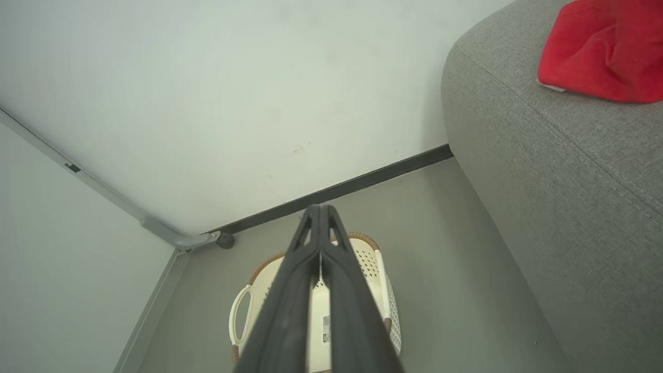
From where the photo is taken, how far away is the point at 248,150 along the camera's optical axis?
69.6cm

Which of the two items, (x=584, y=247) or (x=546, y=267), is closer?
(x=584, y=247)

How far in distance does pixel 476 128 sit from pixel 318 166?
1.467ft

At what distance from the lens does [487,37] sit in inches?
13.85

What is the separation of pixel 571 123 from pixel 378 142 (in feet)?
1.552

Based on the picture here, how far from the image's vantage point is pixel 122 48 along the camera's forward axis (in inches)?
20.24

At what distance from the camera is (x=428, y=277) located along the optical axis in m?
0.522

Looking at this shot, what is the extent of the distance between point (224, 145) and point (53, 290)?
58.2cm

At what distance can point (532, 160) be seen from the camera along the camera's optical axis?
24.7cm

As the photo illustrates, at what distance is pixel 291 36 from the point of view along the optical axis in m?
0.494

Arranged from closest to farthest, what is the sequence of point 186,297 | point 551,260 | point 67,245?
point 551,260
point 67,245
point 186,297

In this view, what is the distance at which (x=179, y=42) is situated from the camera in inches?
19.92

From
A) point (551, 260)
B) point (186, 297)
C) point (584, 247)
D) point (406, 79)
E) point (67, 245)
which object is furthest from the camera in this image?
point (186, 297)

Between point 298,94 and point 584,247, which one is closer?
point 584,247

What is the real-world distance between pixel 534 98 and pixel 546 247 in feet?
0.499

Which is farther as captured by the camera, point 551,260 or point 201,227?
point 201,227

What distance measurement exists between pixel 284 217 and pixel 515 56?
72.8 cm

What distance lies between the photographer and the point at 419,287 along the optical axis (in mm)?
517

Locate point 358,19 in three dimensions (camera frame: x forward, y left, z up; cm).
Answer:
(47.0, -4.9, 35.6)

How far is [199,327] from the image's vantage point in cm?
73.8

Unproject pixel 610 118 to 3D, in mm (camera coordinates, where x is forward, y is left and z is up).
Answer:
(187, -219, 70)

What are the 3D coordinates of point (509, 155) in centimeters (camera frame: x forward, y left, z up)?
(28.3, -20.1, 5.9)

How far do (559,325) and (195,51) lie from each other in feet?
2.464
